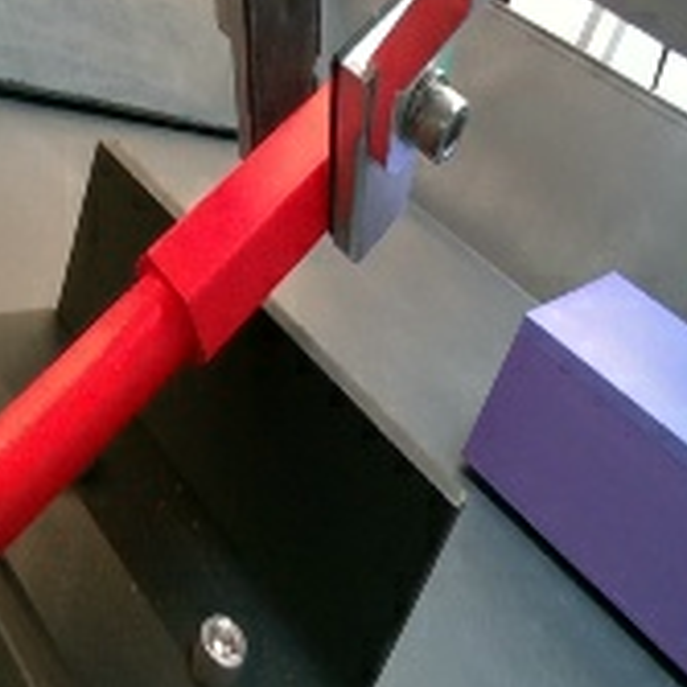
Seen from the camera, point (252,627) lies at a depth of 14 cm.
The estimated depth of point (615,610) from the camera is 24 cm.
Between point (347,623) and point (47,67), the more distant from the lens is point (47,67).
The distance from point (615,610) to point (302,553) is 15 cm.
Of point (100,471) and point (549,162), the one farther from the camera is point (549,162).
From the viewpoint of this photo, point (302,553) is 14 cm away.
